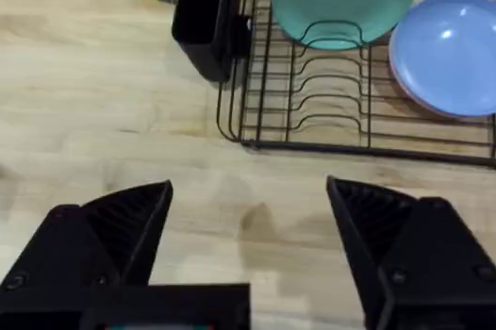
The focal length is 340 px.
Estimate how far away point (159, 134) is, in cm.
50.6
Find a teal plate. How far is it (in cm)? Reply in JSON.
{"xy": [339, 13], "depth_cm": 47.0}
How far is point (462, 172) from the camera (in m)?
0.459
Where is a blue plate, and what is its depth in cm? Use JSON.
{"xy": [462, 52], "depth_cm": 46.7}
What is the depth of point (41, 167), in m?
0.510
